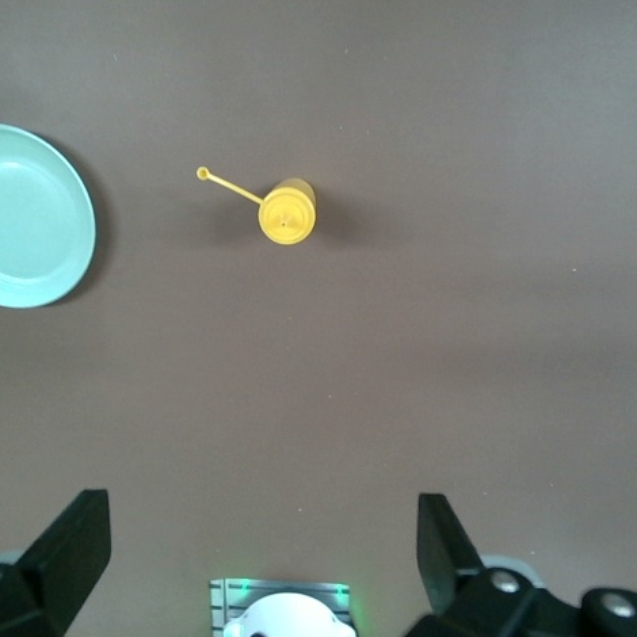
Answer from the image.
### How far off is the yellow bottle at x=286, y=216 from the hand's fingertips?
approximately 12 in

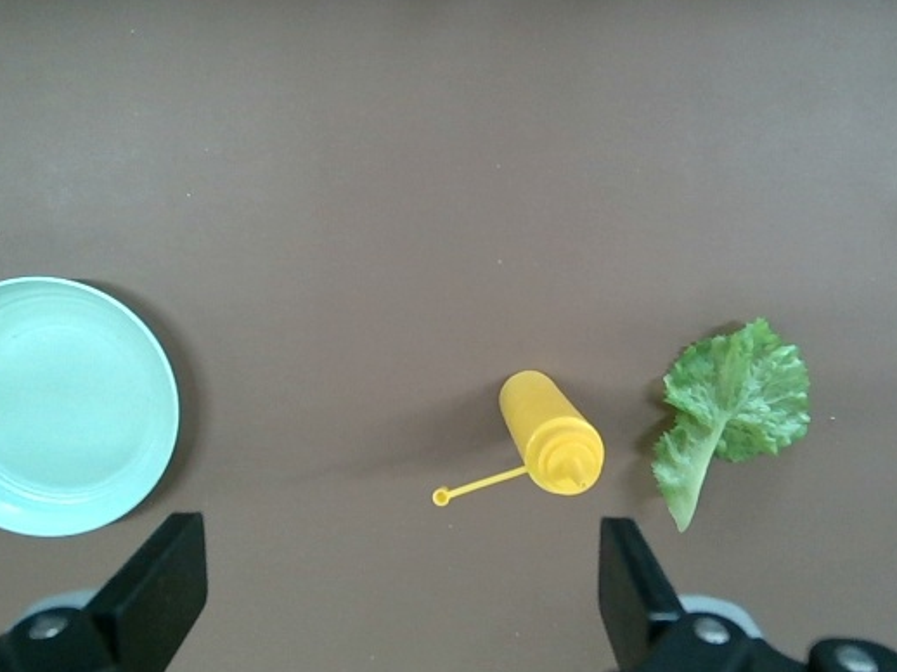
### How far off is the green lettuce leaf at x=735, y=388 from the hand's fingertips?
approximately 17 in

